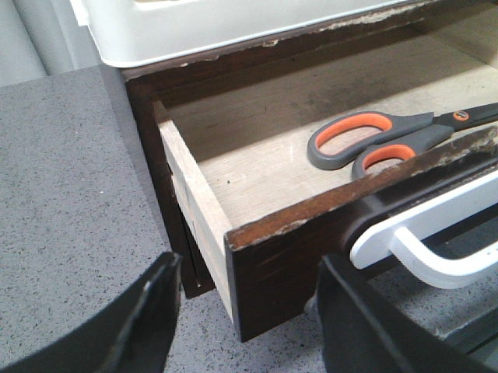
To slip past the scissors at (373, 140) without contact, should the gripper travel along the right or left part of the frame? Left
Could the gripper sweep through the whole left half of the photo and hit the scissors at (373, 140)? No
